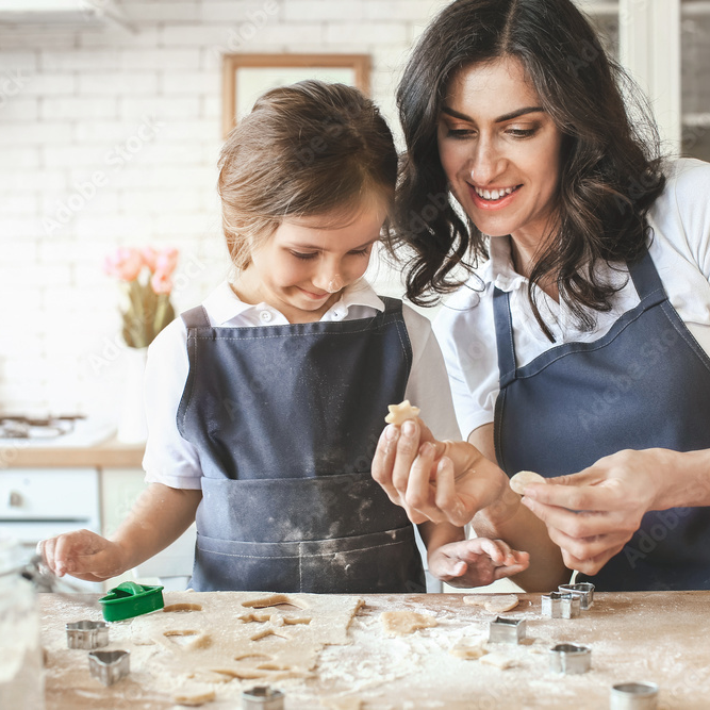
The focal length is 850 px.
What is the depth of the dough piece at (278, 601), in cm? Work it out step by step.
Edge pixels: (241, 603), (306, 604)
Real span across the line of sight: about 8.1 cm
Span in pixels = sqrt((306 - 241)^2 + (604 - 603)^2) = 65 px
Distance = focal length * real span / span in pixels = 850 * 8.1 / 65 = 105.9 cm
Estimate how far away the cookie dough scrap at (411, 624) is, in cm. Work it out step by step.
Edge pixels: (382, 624), (437, 621)
Real span across the line of sight: about 6.3 cm
Span in pixels = sqrt((437 - 382)^2 + (624 - 621)^2) = 55 px
Distance = focal length * real span / span in pixels = 850 * 6.3 / 55 = 97.4 cm
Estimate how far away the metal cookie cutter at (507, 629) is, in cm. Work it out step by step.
Edge pixels: (489, 629), (525, 629)
Real span across the line of sight: about 3.9 cm
Span in pixels = 525 - 489 = 36 px
Distance = focal length * real span / span in pixels = 850 * 3.9 / 36 = 92.1 cm
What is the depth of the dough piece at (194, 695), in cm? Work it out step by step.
Edge pixels: (172, 696), (215, 696)
Real span across the line of sight: about 3.9 cm
Span in pixels = 215 - 172 = 43 px
Distance = focal length * real span / span in pixels = 850 * 3.9 / 43 = 77.1 cm
